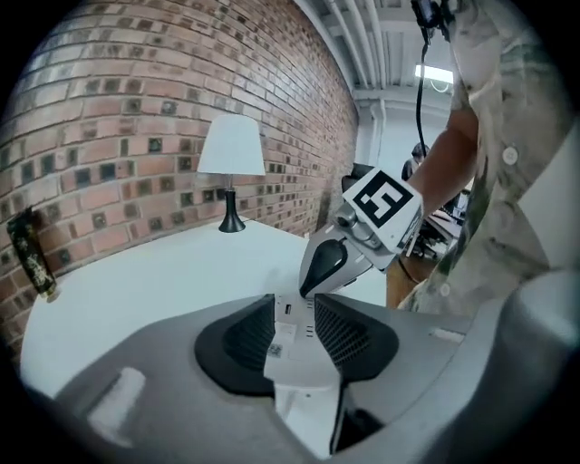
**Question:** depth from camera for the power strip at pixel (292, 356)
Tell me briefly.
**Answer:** About 5.1 inches.

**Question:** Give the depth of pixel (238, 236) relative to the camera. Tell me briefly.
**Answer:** About 16.0 inches from the camera.

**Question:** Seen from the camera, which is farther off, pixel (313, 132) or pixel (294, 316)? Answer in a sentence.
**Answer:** Pixel (313, 132) is farther.

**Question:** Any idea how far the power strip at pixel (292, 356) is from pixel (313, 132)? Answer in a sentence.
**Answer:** It comes to 45.6 inches.

